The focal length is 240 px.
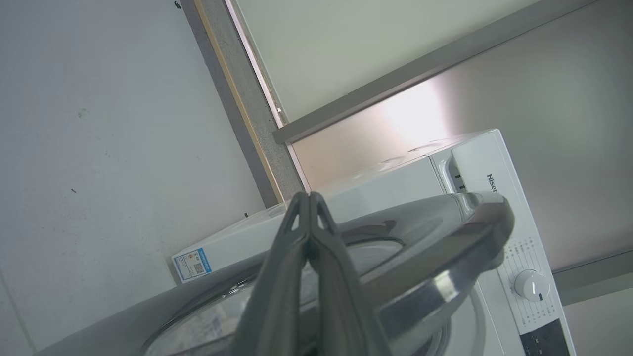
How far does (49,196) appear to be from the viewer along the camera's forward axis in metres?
0.468

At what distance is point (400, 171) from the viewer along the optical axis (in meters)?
0.459

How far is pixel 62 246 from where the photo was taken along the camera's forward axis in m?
0.471

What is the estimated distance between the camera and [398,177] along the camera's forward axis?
0.458 metres

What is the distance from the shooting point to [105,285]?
508 millimetres
